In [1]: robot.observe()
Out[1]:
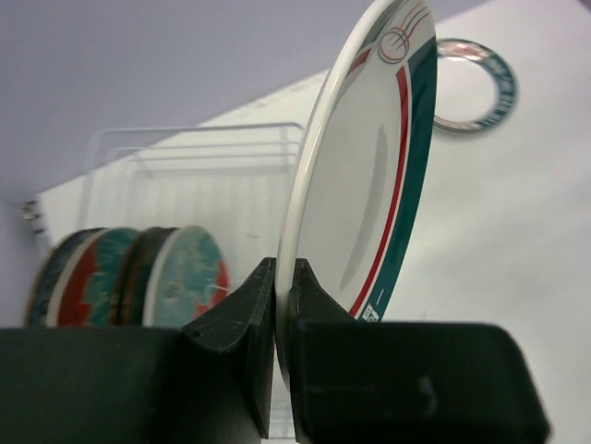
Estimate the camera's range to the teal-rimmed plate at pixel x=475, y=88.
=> 25.0 inches
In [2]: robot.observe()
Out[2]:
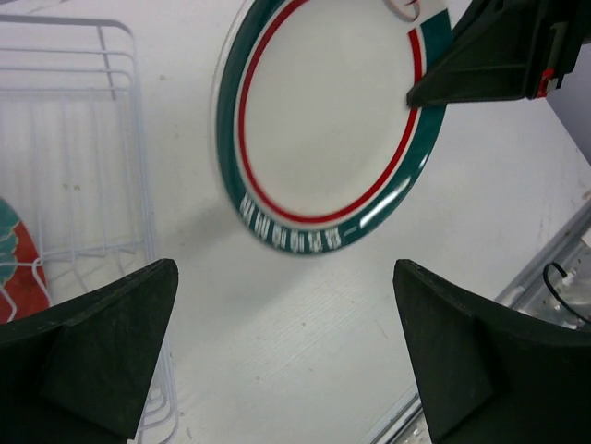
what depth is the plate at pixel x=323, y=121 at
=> 10.1 inches
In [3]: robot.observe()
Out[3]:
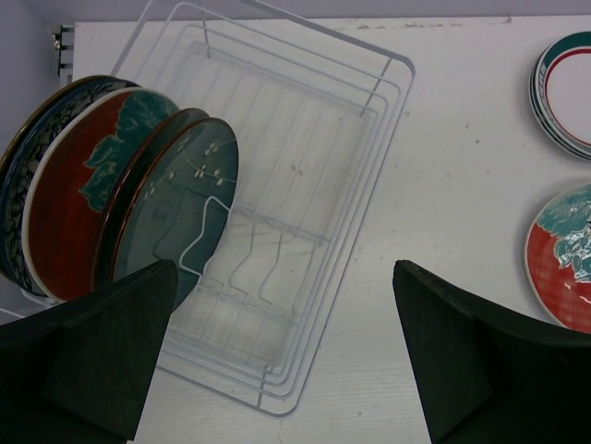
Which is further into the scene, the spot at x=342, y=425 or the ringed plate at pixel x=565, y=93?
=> the ringed plate at pixel x=565, y=93
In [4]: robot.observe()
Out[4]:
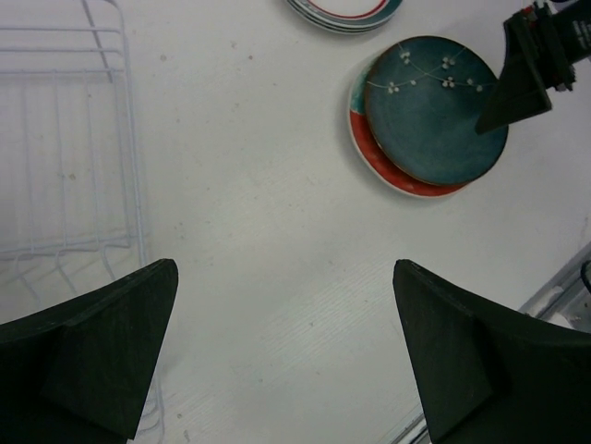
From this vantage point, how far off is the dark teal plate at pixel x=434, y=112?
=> 19.4 inches
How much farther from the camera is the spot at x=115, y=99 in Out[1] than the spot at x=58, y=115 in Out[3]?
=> 10.5 inches
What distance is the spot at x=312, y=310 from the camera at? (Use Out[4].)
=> 17.2 inches
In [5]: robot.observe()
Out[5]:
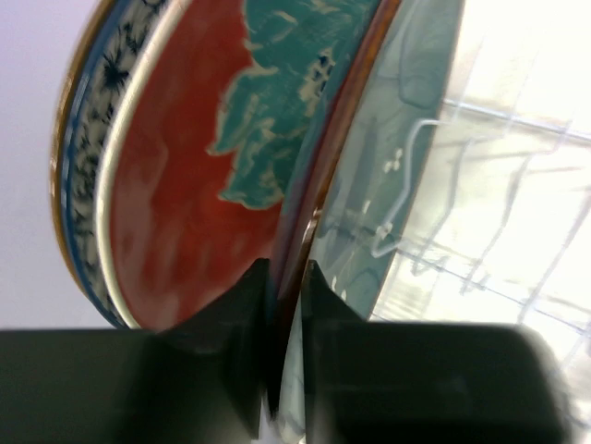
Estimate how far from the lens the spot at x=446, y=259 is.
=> 10.9 inches
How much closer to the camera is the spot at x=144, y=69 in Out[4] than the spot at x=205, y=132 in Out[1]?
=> 8.4 inches
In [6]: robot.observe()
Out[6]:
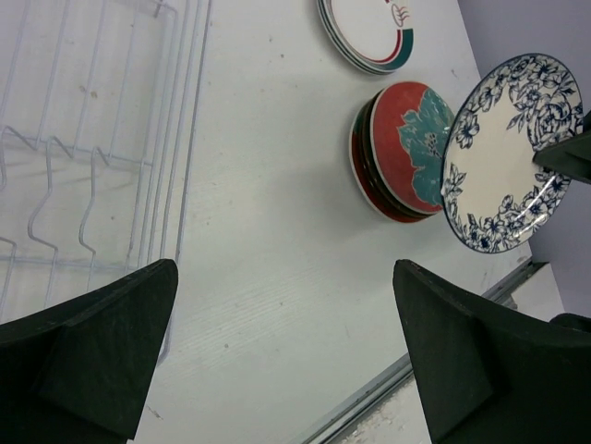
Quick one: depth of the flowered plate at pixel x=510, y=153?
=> 16.1 inches
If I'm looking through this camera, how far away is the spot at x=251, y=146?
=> 18.4 inches
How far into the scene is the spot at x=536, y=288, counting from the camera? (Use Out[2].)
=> 23.3 inches
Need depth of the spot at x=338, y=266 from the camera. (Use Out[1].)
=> 8.4 inches
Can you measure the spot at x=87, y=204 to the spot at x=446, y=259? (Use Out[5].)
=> 9.6 inches
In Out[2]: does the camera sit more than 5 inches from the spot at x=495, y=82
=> yes
